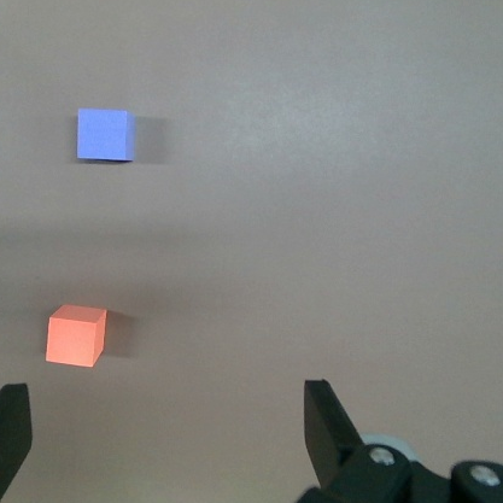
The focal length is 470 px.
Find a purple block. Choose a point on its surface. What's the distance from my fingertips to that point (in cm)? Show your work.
Where the fingertips would meet: pixel (167, 390), depth ≈ 16.4 cm
Purple block: pixel (104, 133), depth ≈ 56.6 cm
Ahead = object depth - fingertip depth = 56.6 - 16.4 = 40.2 cm
Right of the fingertips ≈ -10.3 cm
Down from the fingertips ≈ -16.5 cm
Total distance = √(ahead² + right² + down²) = √(40.2² + (-10.3)² + (-16.5)²) = 44.7 cm
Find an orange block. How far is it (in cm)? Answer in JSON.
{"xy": [76, 335], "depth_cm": 60.3}
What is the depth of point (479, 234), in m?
0.623
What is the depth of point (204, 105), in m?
0.617
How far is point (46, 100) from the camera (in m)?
0.625
